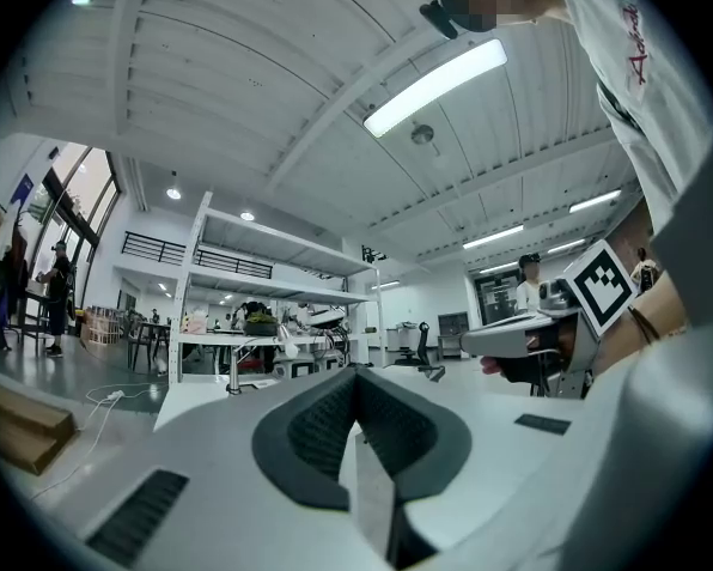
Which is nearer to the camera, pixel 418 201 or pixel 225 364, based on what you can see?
pixel 418 201

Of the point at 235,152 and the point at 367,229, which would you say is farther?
the point at 367,229

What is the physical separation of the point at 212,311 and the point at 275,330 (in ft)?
19.92

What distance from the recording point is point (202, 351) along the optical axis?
10.461 feet

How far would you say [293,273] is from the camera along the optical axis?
5.41 metres

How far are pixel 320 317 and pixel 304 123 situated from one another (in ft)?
5.99

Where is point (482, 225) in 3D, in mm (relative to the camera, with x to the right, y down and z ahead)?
(2607, -1202, 3171)

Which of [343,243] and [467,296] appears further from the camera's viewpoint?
[467,296]

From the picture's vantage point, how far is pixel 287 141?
144.7cm

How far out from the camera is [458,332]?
15.223ft

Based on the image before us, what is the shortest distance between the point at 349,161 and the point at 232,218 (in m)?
1.43

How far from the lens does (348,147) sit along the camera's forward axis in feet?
5.27

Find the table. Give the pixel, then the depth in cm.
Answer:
(205,398), 58.6 cm

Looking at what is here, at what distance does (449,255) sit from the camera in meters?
4.20

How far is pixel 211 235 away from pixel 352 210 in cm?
202.2

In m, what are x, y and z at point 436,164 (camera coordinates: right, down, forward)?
(0.813, -1.212, 1.519)

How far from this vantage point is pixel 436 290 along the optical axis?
4.99 metres

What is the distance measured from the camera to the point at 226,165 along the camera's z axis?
149.9cm
